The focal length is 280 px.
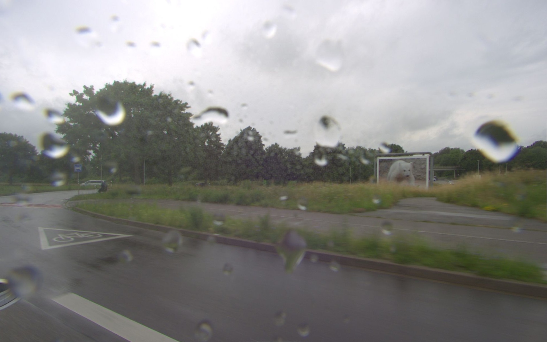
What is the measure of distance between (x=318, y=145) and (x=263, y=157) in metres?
15.4

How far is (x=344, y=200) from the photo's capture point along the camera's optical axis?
1212 cm

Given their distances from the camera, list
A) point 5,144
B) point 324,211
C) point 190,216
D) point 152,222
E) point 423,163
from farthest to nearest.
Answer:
1. point 5,144
2. point 423,163
3. point 324,211
4. point 152,222
5. point 190,216

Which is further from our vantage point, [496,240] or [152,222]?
[152,222]

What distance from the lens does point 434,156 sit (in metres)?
39.2

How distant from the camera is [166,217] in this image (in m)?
8.95

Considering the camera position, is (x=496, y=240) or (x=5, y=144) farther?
(x=5, y=144)

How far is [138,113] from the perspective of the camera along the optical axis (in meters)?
27.7

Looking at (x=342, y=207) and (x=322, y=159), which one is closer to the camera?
(x=342, y=207)

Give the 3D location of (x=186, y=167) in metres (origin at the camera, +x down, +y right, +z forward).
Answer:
(-1.33, -13.23, 42.45)

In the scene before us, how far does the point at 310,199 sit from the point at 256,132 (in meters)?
51.0

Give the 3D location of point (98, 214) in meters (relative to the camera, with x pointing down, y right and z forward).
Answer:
(1.57, -7.48, 11.90)

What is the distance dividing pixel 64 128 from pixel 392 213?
3494 centimetres

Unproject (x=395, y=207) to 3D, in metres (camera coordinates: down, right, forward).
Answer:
(1.34, 5.50, 12.65)

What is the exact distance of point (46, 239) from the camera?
7067mm

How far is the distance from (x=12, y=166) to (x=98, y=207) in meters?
81.3

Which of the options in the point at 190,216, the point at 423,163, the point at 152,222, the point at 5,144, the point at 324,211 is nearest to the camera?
the point at 190,216

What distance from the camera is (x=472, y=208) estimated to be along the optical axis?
1244cm

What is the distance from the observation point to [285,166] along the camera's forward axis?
62411 mm

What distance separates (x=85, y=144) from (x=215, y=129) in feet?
87.5

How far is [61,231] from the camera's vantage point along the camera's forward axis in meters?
8.17

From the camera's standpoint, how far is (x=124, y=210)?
11404mm

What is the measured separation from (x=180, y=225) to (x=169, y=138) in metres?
25.9
